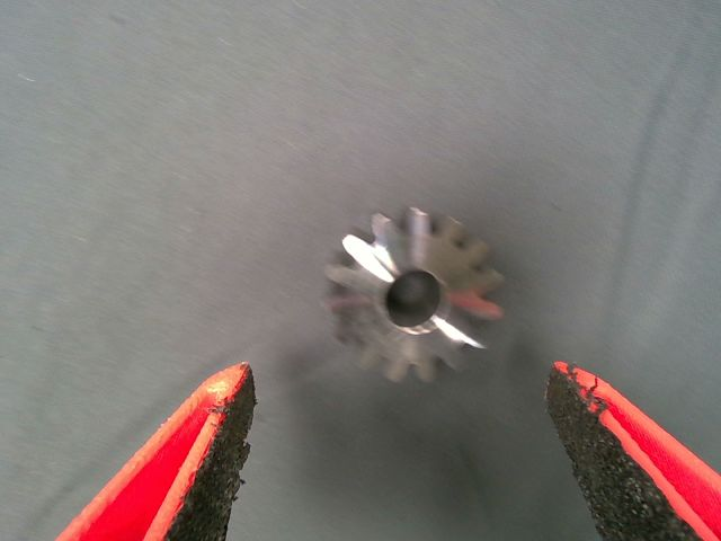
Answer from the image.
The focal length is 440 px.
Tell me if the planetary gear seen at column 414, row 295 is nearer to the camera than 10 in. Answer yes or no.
yes
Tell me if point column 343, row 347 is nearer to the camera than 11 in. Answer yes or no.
yes
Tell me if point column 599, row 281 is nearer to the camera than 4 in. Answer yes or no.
no
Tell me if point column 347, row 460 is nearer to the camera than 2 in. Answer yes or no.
no
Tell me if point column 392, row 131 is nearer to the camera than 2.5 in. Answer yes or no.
no
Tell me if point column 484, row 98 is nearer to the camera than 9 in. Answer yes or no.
yes
